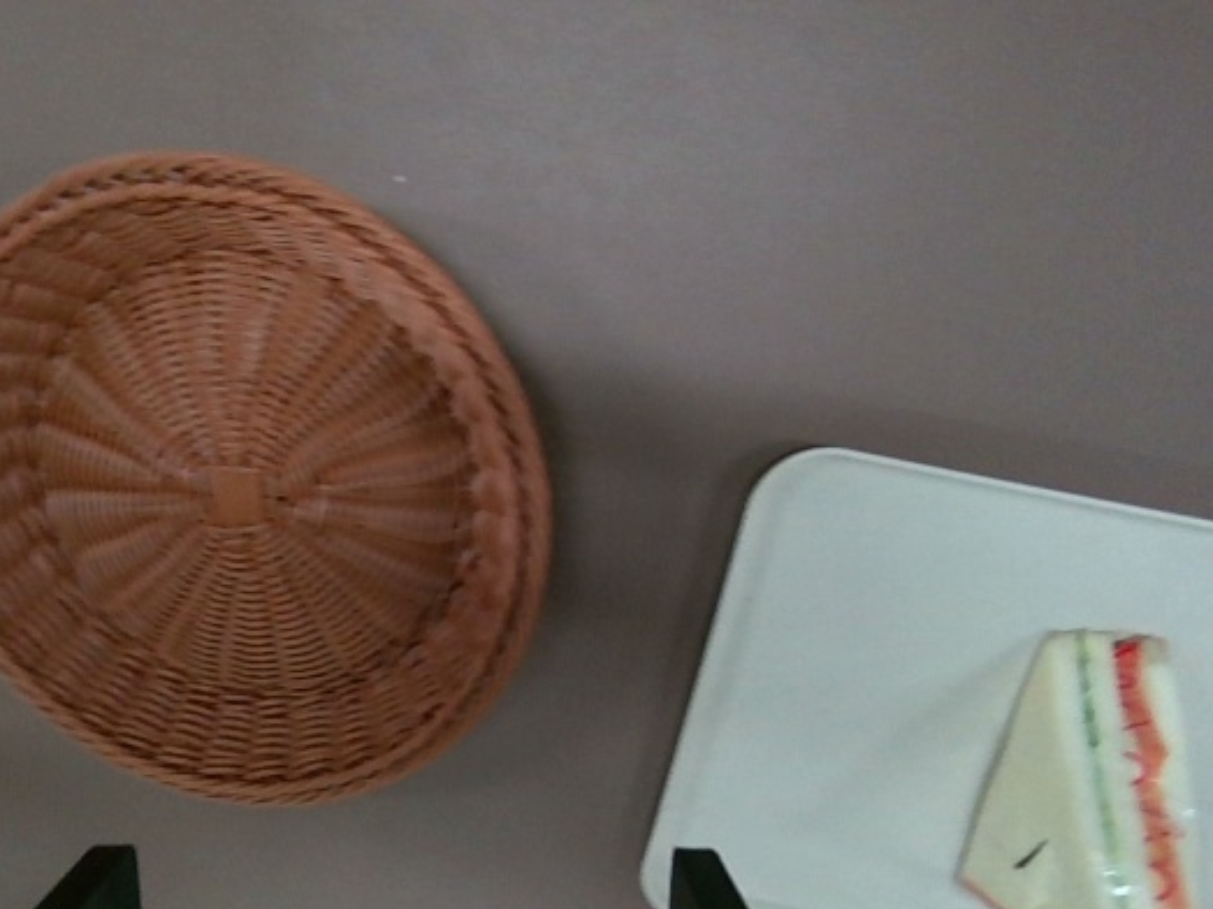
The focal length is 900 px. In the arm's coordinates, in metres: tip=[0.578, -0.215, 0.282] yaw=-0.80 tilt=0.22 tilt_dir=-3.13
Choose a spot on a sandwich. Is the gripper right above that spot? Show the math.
Sandwich: at (1100, 801)
Spot straight below the gripper: (526, 525)
Offset right in the picture ≈ 0.243 m
Offset up in the picture ≈ -0.115 m
Picture right, in the arm's axes = (cos(yaw), sin(yaw)) = (cos(-0.80), sin(-0.80)) = (0.697, -0.717)
Picture up, in the arm's axes = (-sin(yaw), cos(yaw)) = (0.717, 0.697)
Move = offset right × picture right + offset up × picture up = 0.243 × (0.697, -0.717) + (-0.115) × (0.717, 0.697) = (0.087, -0.254) m
Target = tip + move = (0.578, -0.215) + (0.087, -0.254) = (0.665, -0.469) m
Length of the move = √(0.087² + (-0.254)²) = 0.268 m
Lined up (within 0.02 m)? 0.268 ≥ 0.02, so no
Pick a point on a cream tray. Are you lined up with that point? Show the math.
Cream tray: at (845, 673)
Spot straight below the gripper: (526, 525)
Offset right in the picture ≈ 0.149 m
Offset up in the picture ≈ -0.086 m
Picture right, in the arm's axes = (cos(yaw), sin(yaw)) = (cos(-0.80), sin(-0.80)) = (0.697, -0.717)
Picture up, in the arm's axes = (-sin(yaw), cos(yaw)) = (0.717, 0.697)
Move = offset right × picture right + offset up × picture up = 0.149 × (0.697, -0.717) + (-0.086) × (0.717, 0.697) = (0.042, -0.167) m
Target = tip + move = (0.578, -0.215) + (0.042, -0.167) = (0.620, -0.382) m
Length of the move = √(0.042² + (-0.167)²) = 0.172 m
Lined up (within 0.02 m)? 0.172 ≥ 0.02, so no
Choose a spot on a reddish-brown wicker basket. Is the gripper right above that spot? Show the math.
Reddish-brown wicker basket: at (230, 474)
Spot straight below the gripper: (526, 525)
Offset right in the picture ≈ -0.147 m
Offset up in the picture ≈ 0.008 m
Picture right, in the arm's axes = (cos(yaw), sin(yaw)) = (cos(-0.80), sin(-0.80)) = (0.697, -0.717)
Picture up, in the arm's axes = (-sin(yaw), cos(yaw)) = (0.717, 0.697)
Move = offset right × picture right + offset up × picture up = -0.147 × (0.697, -0.717) + 0.008 × (0.717, 0.697) = (-0.097, 0.111) m
Target = tip + move = (0.578, -0.215) + (-0.097, 0.111) = (0.481, -0.104) m
Length of the move = √((-0.097)² + 0.111²) = 0.147 m
Lined up (within 0.02 m)? 0.147 ≥ 0.02, so no
